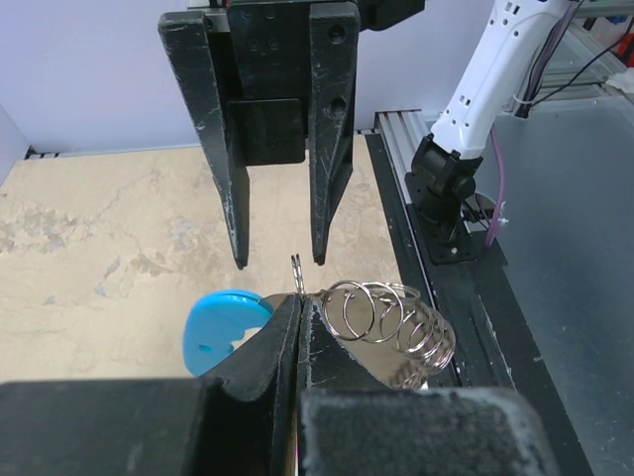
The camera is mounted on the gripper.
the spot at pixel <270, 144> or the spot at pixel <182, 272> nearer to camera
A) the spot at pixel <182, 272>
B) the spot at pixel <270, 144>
B) the spot at pixel <270, 144>
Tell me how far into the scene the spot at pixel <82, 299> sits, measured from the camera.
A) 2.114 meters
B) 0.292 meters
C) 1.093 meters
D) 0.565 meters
D) 0.565 meters
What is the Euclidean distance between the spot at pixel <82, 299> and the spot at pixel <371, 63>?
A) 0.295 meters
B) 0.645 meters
B) 0.645 meters
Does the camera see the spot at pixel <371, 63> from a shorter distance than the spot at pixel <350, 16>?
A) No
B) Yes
A) No
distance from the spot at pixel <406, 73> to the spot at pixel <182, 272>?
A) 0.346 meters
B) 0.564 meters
B) 0.564 meters
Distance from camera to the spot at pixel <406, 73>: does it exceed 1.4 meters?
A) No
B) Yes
A) No
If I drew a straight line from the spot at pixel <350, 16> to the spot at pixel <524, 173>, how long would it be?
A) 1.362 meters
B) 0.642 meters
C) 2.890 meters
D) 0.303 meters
B) 0.642 meters
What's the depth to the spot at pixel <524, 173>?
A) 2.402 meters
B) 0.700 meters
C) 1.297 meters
B) 0.700 meters
